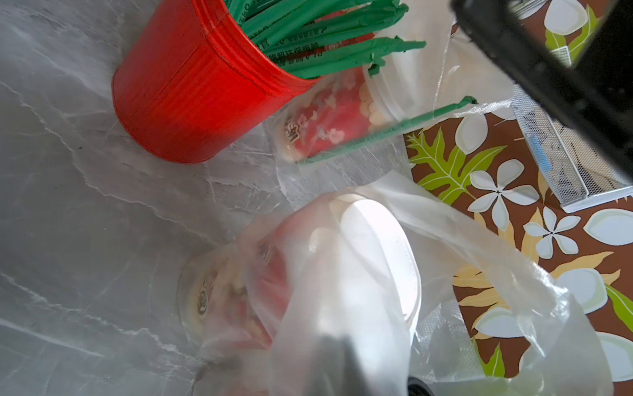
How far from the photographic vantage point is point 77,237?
0.212 m

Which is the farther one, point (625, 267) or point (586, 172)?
point (586, 172)

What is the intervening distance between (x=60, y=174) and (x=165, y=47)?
11.3cm

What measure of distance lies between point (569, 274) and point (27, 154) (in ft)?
2.618

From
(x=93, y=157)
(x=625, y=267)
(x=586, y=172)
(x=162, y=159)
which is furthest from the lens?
(x=586, y=172)

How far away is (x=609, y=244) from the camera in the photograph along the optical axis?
0.510 meters

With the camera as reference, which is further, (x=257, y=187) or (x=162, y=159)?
(x=257, y=187)

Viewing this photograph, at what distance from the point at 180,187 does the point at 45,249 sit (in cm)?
9.9

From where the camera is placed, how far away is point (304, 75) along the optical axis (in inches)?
8.31

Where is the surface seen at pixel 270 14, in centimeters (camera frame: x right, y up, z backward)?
(-3.4, 13.0, -21.7)

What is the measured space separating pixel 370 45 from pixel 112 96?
216mm

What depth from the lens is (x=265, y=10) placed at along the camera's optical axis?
21.8 centimetres

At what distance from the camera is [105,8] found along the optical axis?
26.5 cm

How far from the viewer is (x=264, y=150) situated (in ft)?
1.199

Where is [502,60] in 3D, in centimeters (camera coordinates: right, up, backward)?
(5.8, 4.0, -8.5)

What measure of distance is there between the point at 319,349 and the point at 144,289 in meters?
0.187

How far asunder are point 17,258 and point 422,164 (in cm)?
77.3

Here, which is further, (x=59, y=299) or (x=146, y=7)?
(x=146, y=7)

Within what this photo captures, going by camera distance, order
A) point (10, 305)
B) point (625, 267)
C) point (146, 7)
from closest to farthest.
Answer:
point (10, 305) < point (146, 7) < point (625, 267)

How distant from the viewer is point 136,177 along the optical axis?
249 millimetres

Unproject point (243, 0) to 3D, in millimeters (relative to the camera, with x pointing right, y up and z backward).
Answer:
(-50, 129, -201)

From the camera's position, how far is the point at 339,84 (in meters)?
0.299

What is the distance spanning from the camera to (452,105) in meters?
0.254
